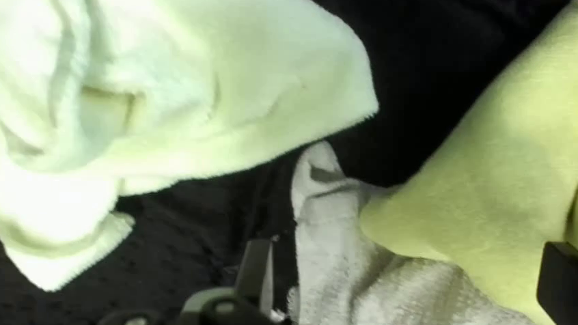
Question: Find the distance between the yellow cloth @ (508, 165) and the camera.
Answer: Approx. 20.6 cm

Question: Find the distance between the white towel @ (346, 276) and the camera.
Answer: Approx. 26.1 cm

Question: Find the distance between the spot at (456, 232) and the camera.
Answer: Approx. 20.6 cm

